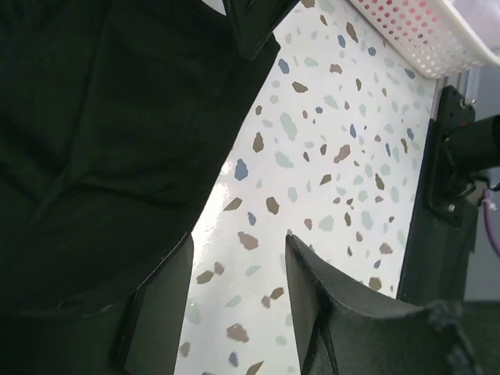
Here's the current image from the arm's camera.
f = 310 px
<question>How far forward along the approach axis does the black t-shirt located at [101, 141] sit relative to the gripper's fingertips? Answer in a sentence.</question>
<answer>Moving straight along its axis, the tool tip reaches the level of the black t-shirt located at [101, 141] after 3.3 in.</answer>
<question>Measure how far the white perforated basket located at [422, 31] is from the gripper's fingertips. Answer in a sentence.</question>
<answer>Measured at the fingertips, my distance to the white perforated basket located at [422, 31] is 13.8 in.</answer>
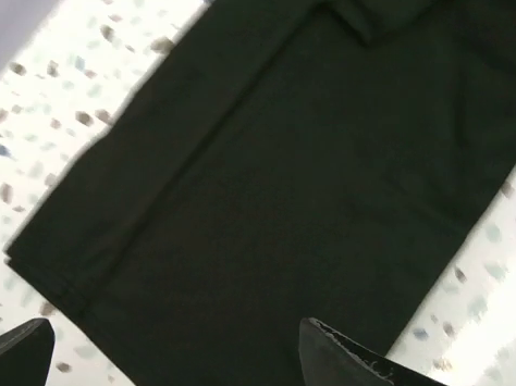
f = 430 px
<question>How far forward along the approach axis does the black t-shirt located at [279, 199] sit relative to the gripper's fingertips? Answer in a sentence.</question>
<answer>Moving straight along its axis, the tool tip reaches the level of the black t-shirt located at [279, 199] after 8.2 in.</answer>
